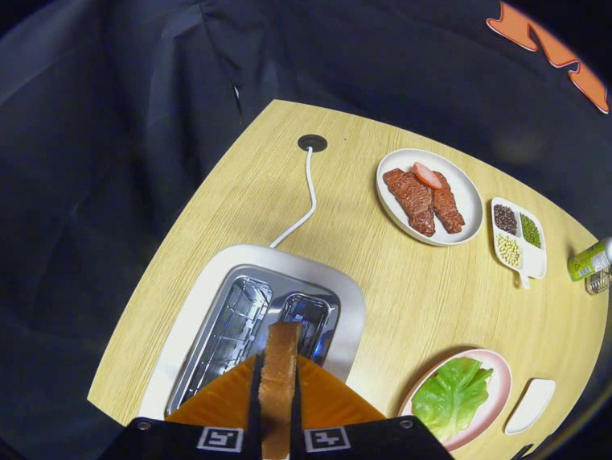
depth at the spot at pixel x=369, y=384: 27.2 centimeters.
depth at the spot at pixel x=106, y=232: 55.2 centimeters.
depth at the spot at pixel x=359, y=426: 6.1 centimeters.
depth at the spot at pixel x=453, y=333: 31.0 centimeters.
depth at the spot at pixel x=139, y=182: 63.8 centimeters.
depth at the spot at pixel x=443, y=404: 23.0 centimeters.
